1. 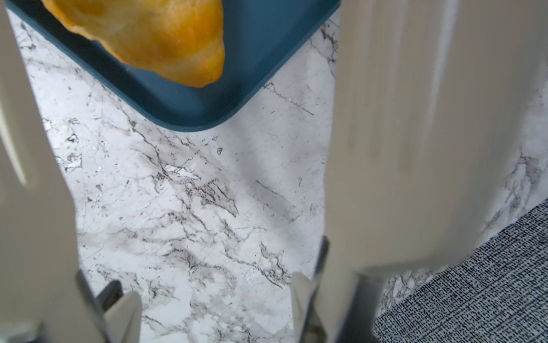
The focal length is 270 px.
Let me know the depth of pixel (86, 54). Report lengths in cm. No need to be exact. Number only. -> 10
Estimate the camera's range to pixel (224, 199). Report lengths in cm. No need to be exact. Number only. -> 19
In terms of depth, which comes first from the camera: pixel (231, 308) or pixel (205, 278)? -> pixel (205, 278)
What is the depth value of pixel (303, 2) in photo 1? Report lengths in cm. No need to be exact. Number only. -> 14
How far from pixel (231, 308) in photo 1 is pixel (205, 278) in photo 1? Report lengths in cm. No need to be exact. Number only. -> 5
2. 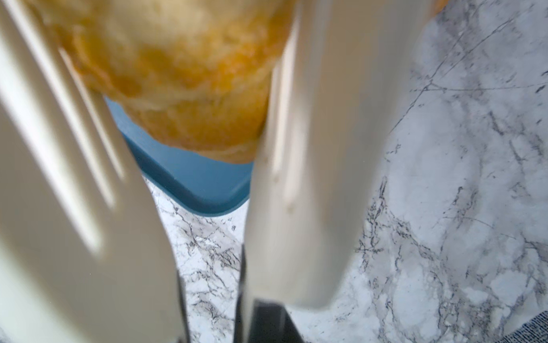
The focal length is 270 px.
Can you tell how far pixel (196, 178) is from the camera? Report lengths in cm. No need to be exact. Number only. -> 21
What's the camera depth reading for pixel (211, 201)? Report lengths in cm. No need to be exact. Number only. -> 22
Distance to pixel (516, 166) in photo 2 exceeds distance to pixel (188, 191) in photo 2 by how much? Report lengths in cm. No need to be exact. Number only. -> 10
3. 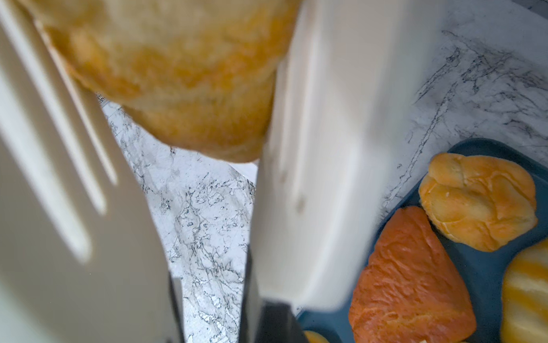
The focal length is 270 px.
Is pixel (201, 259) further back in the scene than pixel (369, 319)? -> yep
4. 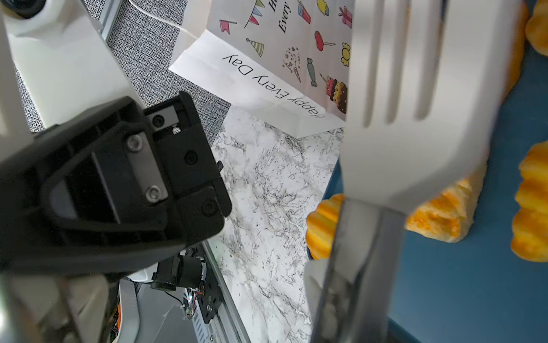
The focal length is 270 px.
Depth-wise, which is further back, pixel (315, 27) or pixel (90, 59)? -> pixel (315, 27)
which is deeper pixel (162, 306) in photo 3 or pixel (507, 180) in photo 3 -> pixel (507, 180) in photo 3
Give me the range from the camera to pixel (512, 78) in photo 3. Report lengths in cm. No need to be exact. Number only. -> 37
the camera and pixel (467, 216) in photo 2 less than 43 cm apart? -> yep
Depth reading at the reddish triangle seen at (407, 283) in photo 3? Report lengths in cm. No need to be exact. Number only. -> 29
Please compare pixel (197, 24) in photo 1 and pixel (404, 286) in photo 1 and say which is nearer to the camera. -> pixel (197, 24) in photo 1
